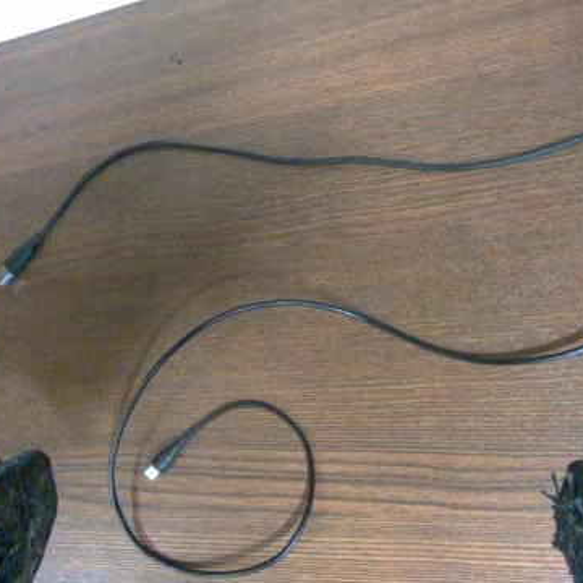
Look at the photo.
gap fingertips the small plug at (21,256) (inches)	15.8
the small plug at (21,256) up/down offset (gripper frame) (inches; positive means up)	-3.1
